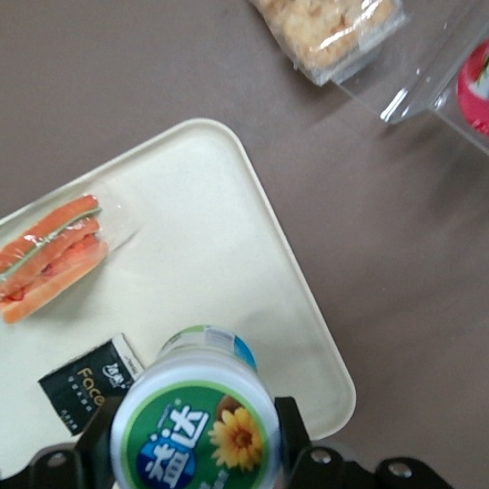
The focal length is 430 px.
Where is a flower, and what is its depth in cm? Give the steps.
Position in the image: (236, 437)
Opposite edges: (231, 413), (239, 466)
Apparent span = sqrt((239 - 231)^2 + (466 - 413)^2) = 54 px
Physical span ≈ 1.7 cm
Distance = focal length * physical span / apparent span = 430 * 1.7 / 54 = 13.5 cm
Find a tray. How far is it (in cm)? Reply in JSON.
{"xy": [209, 257], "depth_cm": 33.5}
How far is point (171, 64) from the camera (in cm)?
32.0
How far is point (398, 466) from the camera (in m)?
0.099
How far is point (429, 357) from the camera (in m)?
0.332
